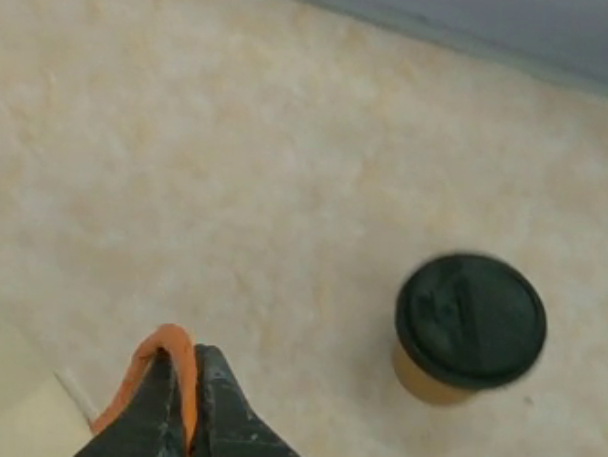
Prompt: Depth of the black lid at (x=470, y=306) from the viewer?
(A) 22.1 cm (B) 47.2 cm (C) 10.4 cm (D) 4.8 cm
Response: (B)

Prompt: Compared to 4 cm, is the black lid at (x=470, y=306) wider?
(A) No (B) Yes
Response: (B)

